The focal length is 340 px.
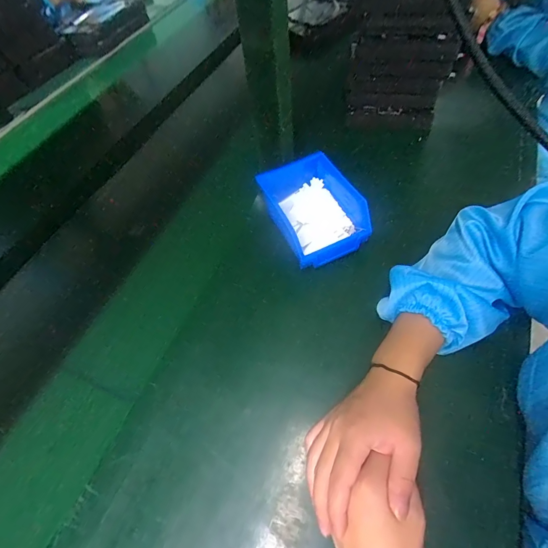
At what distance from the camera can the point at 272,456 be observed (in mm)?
346

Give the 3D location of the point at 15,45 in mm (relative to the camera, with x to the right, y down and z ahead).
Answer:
(-622, -551, 808)

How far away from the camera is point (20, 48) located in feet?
2.68

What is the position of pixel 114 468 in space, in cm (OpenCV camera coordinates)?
(-16.8, 20.4, 35.3)

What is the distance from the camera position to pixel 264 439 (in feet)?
1.17

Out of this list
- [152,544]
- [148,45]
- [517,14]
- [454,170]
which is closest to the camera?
[152,544]

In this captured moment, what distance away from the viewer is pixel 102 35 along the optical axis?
2.969ft

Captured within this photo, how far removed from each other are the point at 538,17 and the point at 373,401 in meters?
0.76

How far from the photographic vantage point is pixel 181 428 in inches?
14.45

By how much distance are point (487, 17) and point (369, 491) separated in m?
0.81

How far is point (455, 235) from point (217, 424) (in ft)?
1.14

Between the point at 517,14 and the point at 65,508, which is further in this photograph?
the point at 517,14

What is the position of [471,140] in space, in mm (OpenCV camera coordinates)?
(450, -305, 772)

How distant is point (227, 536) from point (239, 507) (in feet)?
0.08

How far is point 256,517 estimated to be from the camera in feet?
1.04

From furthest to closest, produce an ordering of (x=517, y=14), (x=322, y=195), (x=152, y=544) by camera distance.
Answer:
(x=517, y=14), (x=322, y=195), (x=152, y=544)

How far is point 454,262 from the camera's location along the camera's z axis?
0.37 m

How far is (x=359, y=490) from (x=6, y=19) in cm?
114.9

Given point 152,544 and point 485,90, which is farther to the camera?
point 485,90

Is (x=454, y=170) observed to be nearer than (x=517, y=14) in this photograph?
No

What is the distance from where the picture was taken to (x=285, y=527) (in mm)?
313

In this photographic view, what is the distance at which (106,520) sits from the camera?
0.33 m

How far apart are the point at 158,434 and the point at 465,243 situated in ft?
1.30
